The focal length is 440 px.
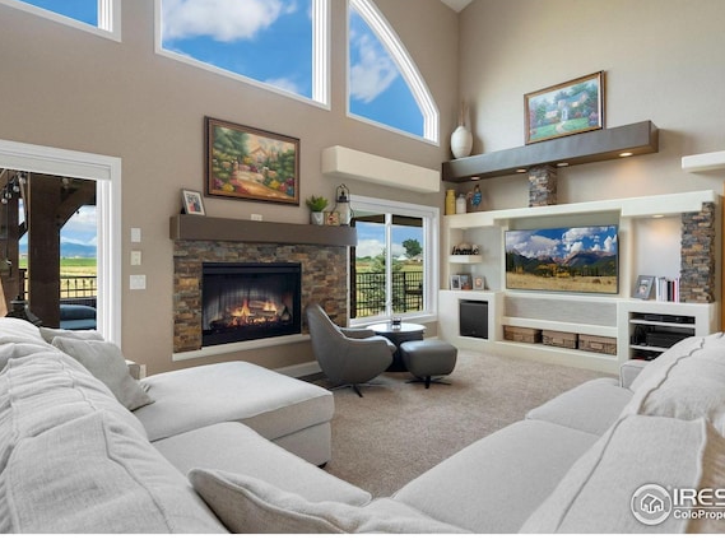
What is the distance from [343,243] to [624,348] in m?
3.42

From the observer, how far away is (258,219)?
4.62 m

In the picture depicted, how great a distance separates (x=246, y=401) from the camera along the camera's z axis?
7.57ft

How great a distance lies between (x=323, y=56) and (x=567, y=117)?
3.23 meters

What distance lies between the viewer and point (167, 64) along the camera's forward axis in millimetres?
4000

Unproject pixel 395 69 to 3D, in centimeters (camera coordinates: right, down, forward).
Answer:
(48, -290, 626)

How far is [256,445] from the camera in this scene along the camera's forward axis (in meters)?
1.79

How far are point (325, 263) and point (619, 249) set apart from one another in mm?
3527

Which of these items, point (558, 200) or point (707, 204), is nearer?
point (707, 204)

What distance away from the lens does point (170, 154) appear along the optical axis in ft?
13.2

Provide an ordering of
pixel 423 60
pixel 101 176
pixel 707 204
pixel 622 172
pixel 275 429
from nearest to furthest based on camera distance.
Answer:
pixel 275 429
pixel 101 176
pixel 707 204
pixel 622 172
pixel 423 60

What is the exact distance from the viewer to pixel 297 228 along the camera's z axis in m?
4.69

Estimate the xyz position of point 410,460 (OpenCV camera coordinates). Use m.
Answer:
(0.30, 1.16, 2.67)

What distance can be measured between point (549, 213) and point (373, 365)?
3.23 meters

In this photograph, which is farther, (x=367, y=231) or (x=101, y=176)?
(x=367, y=231)

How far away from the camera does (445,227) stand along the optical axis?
666 cm

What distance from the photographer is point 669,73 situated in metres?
4.87

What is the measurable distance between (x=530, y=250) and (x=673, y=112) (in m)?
2.21

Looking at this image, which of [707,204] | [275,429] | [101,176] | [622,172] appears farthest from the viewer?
[622,172]

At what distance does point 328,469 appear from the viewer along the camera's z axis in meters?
2.57

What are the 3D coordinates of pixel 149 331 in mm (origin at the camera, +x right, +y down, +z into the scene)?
(-1865, 529, 3907)

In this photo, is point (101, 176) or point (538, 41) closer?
point (101, 176)

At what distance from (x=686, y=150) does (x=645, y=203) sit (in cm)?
75
